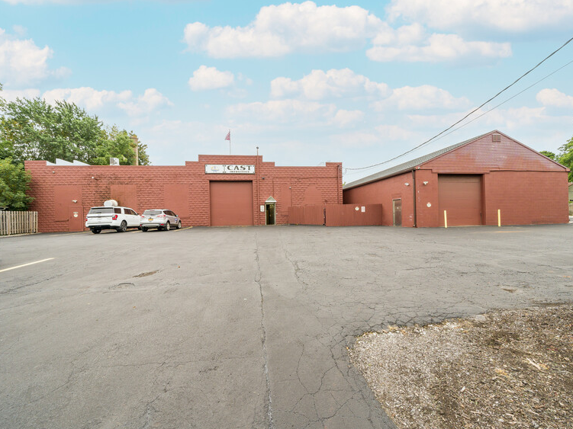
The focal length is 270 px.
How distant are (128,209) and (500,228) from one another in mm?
26627

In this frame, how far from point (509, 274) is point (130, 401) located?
7.23 metres

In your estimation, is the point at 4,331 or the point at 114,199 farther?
the point at 114,199

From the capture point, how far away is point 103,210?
18.4m

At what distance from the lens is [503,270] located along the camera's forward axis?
21.1ft

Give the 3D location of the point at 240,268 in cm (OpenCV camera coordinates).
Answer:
(-118, 139, 697)

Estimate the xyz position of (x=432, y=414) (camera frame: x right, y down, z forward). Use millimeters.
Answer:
(1077, 1485, 2023)

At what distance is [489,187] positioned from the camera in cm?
2098

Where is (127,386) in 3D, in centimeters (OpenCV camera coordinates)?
(-141, 153, 240)

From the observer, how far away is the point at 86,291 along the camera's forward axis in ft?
17.0

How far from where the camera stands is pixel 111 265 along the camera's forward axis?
749 centimetres

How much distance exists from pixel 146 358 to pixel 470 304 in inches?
179

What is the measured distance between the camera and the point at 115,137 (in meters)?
43.0

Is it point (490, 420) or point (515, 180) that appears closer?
point (490, 420)

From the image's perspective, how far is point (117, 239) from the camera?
45.6 ft

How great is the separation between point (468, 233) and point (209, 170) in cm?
2077

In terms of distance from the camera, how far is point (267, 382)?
2.42 metres

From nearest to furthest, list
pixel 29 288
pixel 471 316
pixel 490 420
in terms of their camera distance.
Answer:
pixel 490 420 < pixel 471 316 < pixel 29 288

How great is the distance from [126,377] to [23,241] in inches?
659

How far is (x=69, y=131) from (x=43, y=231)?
71.4ft

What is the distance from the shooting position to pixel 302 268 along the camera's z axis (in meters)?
6.91

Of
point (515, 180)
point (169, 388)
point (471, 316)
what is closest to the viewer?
point (169, 388)
